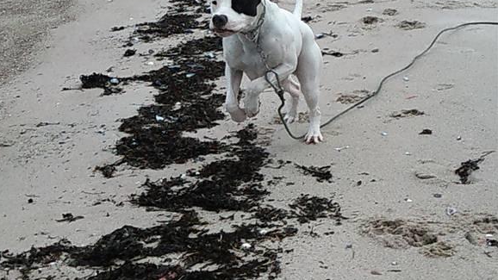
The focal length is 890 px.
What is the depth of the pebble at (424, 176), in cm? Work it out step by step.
Edges: (415, 175), (436, 176)
Physical size ≈ 11.3 cm
Apparent size = √((436 − 415)² + (176 − 175)²) = 21 px
Depth = focal length × physical size ÷ apparent size = 890 × 11.3 ÷ 21 = 478.9 cm
